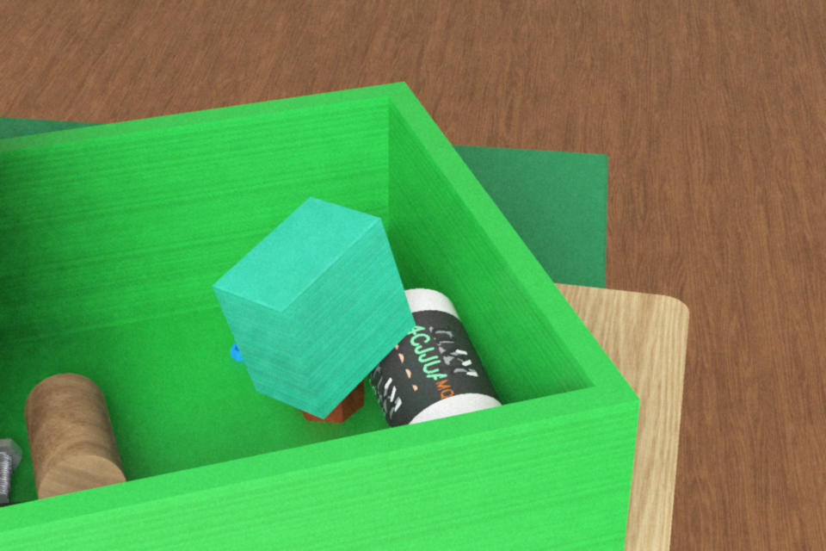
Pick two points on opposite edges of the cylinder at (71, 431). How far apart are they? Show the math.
Real size ~ 3.8 cm
Edge pixels: (28, 441), (110, 424)
Apparent size = sqrt((110 - 28)**2 + (441 - 424)**2) = 84 px
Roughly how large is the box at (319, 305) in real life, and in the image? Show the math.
Real size ~ 8.6 cm
Edge pixels: (247, 370), (388, 243)
Apparent size = sqrt((388 - 247)**2 + (370 - 243)**2) = 190 px
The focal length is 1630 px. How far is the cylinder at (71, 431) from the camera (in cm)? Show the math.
Depth = focal length * real size / apparent size = 1630 * 3.8 / 84 = 73.7 cm
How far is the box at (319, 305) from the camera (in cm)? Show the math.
Depth = focal length * real size / apparent size = 1630 * 8.6 / 190 = 73.8 cm
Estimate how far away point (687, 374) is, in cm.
224.9
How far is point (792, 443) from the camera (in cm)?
212.5
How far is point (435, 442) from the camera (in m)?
0.632
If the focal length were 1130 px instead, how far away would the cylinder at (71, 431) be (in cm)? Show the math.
Depth = focal length * real size / apparent size = 1130 * 3.8 / 84 = 51.1 cm
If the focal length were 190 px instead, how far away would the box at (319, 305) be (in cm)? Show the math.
Depth = focal length * real size / apparent size = 190 * 8.6 / 190 = 8.6 cm
